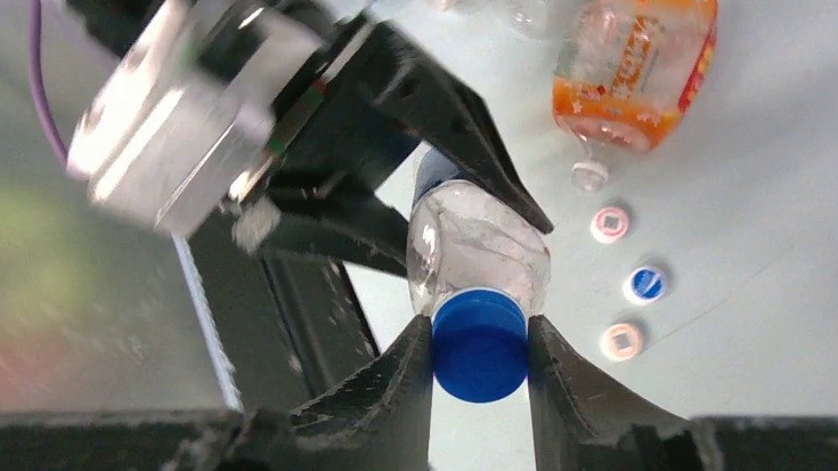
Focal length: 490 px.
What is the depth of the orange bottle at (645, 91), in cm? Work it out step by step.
Physical size ≈ 11.4 cm
Edge pixels: (553, 91), (697, 91)
Size in the image = 697 - 553 = 144 px
Distance from the camera = focal length × physical size / size in the image = 490 × 11.4 / 144 = 38.8 cm
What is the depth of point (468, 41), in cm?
47.3
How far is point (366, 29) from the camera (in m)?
0.15
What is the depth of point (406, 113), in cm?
16.8
